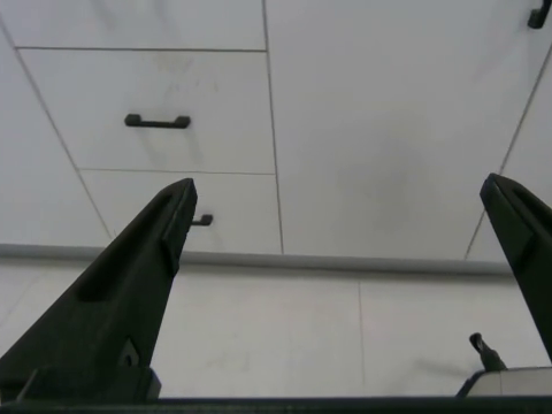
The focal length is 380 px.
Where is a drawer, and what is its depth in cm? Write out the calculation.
Location: (100, 85)
Endpoints: (50, 110), (270, 112)
Apparent span = √((270 - 50)² + (112 - 110)²) = 220 px
Real span ≈ 36.6 cm
Depth = focal length · real span / apparent span = 380 · 36.6 / 220 = 63.2 cm
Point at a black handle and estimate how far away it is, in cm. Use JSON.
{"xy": [133, 120], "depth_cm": 60.6}
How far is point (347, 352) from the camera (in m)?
0.769
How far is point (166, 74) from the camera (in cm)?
56.6
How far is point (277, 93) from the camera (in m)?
0.576
